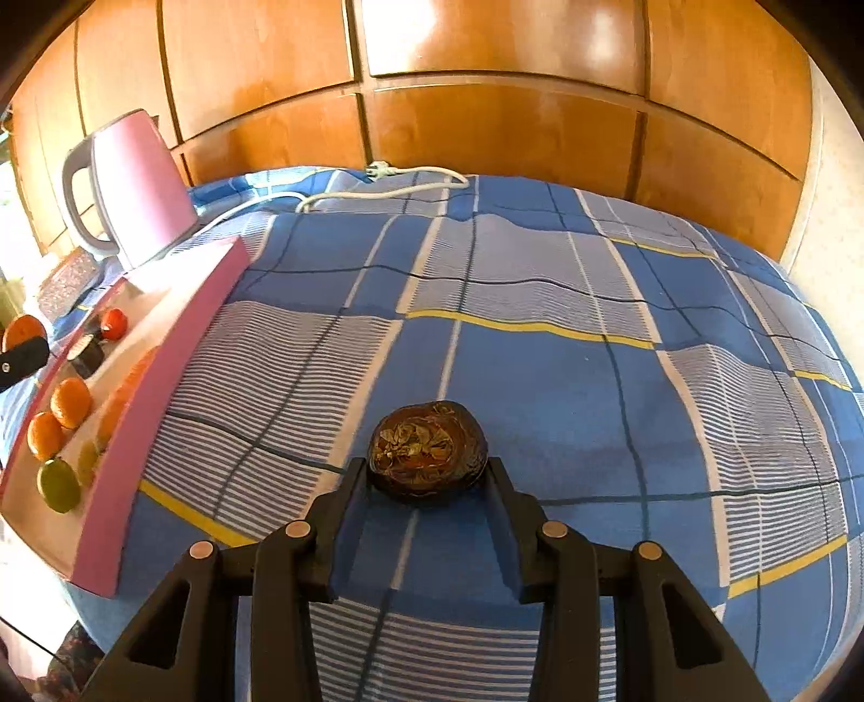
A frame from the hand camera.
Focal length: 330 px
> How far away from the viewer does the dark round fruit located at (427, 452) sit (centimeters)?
Somewhere near 10.8 centimeters.
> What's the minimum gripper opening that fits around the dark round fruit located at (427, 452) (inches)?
1.6 inches, roughly.
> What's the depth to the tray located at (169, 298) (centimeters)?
It's about 24.4 centimeters away.
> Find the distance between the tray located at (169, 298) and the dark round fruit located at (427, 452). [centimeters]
Approximately 30.1 centimeters.
